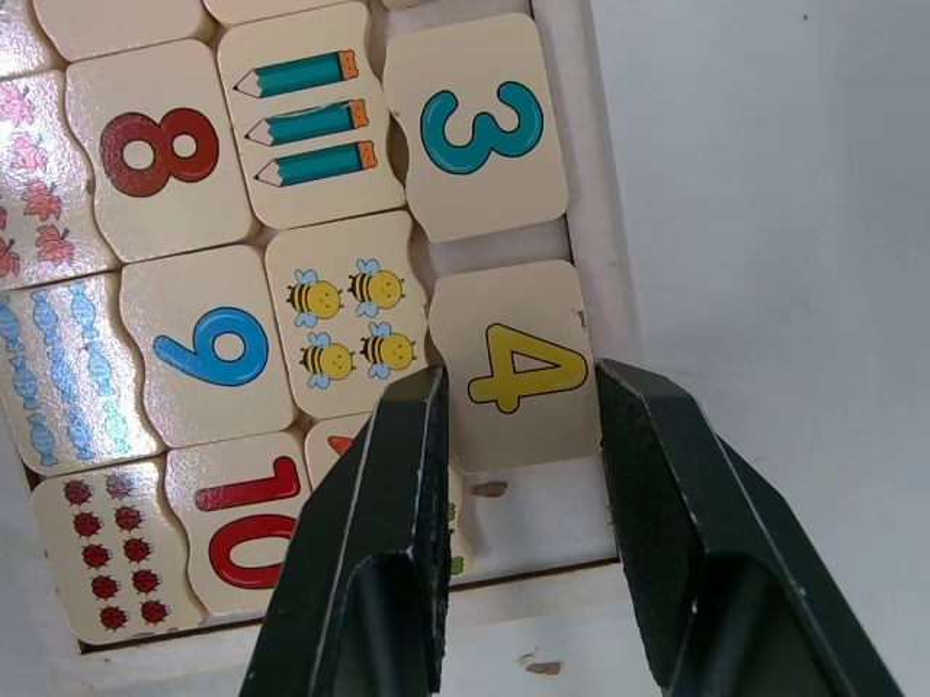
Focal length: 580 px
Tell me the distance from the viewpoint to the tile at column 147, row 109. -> 3.9 in
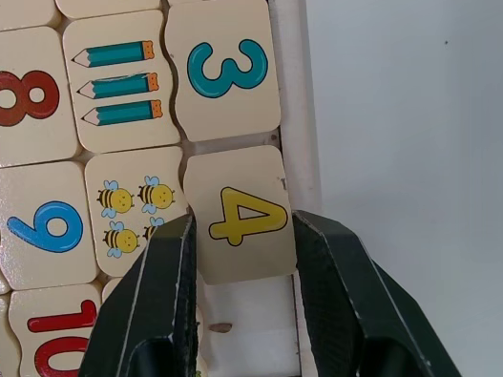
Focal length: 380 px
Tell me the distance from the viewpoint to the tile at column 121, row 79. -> 3.9 in
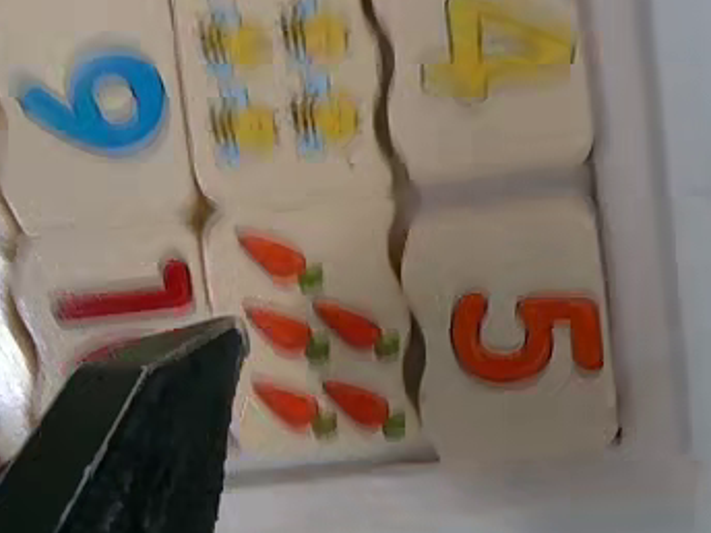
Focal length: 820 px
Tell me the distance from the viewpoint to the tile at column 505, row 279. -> 4.6 in
